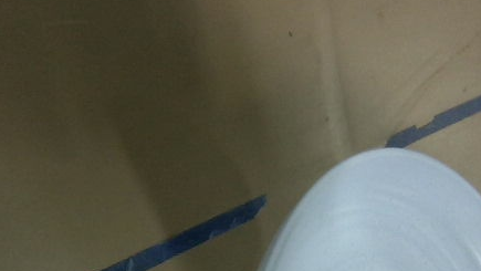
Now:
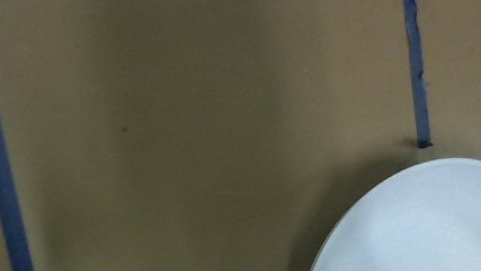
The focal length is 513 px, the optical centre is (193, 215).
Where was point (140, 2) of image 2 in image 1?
out of view
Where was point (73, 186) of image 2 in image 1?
out of view
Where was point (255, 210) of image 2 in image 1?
[97, 50]
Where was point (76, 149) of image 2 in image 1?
out of view
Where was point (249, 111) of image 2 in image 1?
out of view
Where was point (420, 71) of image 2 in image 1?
out of view
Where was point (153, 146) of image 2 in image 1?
out of view
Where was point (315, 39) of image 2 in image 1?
out of view
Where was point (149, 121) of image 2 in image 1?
out of view
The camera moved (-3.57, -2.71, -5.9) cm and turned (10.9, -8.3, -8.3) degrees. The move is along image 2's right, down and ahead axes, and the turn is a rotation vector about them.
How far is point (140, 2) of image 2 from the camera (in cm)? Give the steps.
Match in image 1: out of view, so can't triangulate
Depth ≈ 25.7 cm
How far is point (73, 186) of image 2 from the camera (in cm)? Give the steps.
Match in image 1: out of view, so can't triangulate
Depth ≈ 25.6 cm
